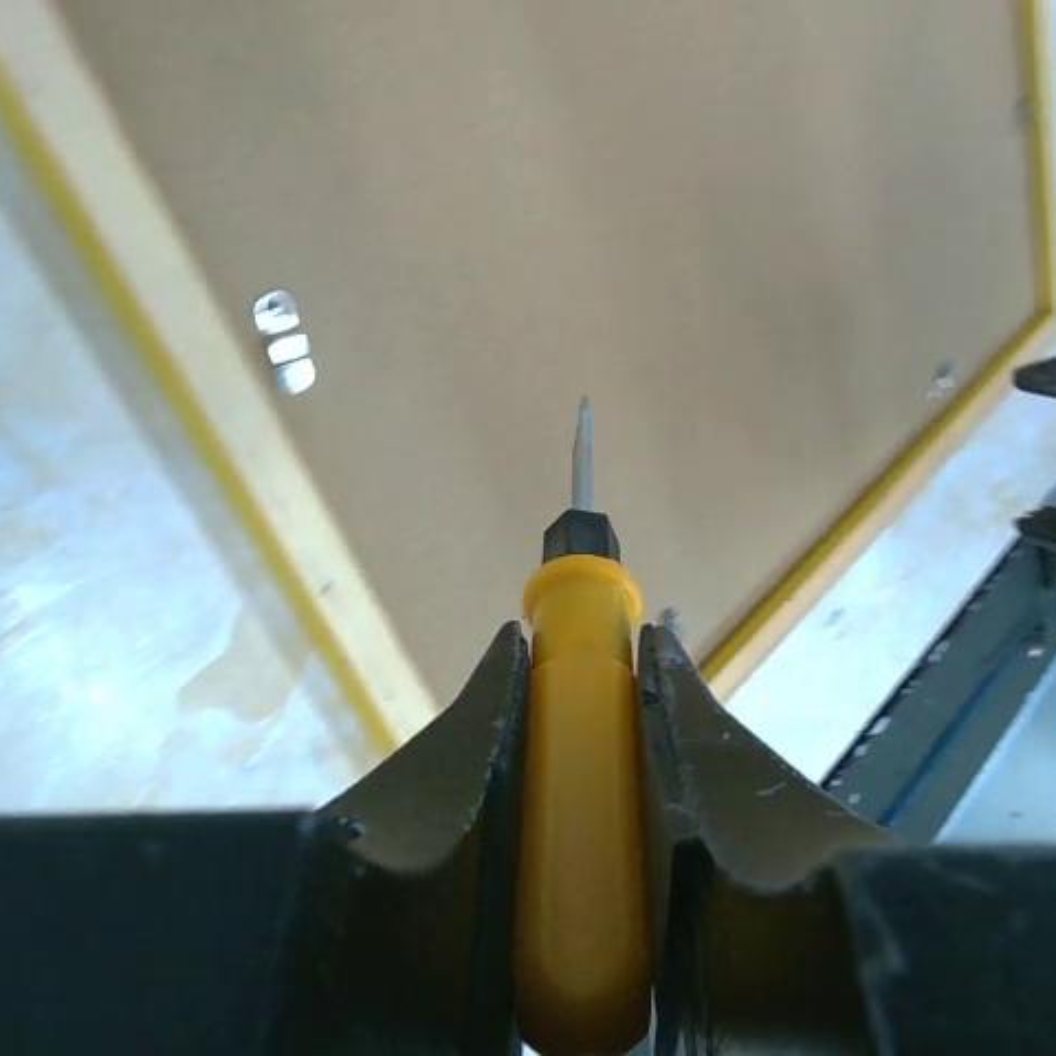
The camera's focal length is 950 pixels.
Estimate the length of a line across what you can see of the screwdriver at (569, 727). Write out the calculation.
Physical size ~ 1.3 cm
Edges: (526, 727), (639, 727)
Size in pixels = 639 - 526 = 113 px
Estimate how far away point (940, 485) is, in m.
0.496
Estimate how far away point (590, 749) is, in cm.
11.0
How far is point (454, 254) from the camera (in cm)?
25.9
